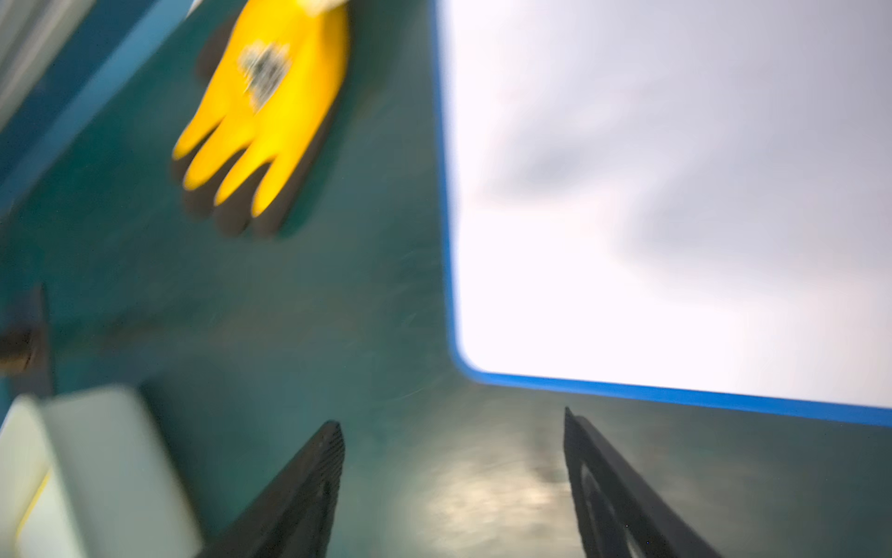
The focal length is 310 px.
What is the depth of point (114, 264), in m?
0.339
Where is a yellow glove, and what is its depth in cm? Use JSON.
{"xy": [249, 144], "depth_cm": 21.5}
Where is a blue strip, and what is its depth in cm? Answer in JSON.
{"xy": [695, 398], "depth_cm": 13.9}
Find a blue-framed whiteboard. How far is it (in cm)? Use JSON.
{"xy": [667, 144], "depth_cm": 14.1}
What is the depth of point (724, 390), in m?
0.135
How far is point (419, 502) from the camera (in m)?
0.194
